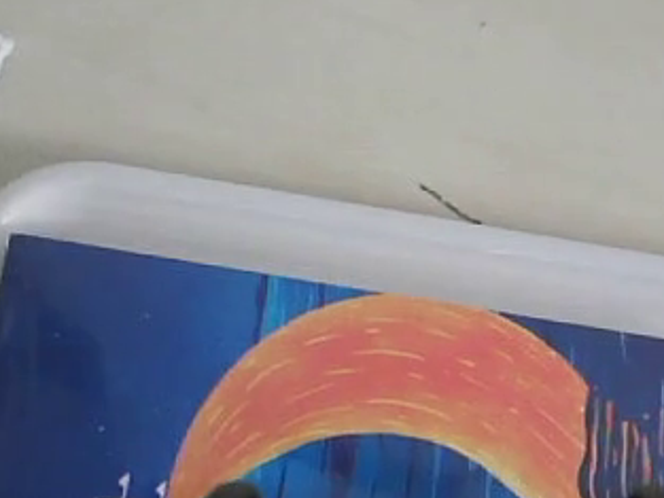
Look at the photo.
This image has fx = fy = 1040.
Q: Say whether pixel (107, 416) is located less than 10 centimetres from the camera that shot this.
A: no
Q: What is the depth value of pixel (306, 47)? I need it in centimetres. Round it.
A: Close to 33 centimetres.
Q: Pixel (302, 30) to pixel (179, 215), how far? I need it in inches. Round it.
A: Straight line: 3 inches.
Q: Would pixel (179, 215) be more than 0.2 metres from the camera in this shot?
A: yes
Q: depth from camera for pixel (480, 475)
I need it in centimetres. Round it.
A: Depth: 28 centimetres.
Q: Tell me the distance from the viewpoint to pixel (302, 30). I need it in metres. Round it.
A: Approximately 0.33 metres.
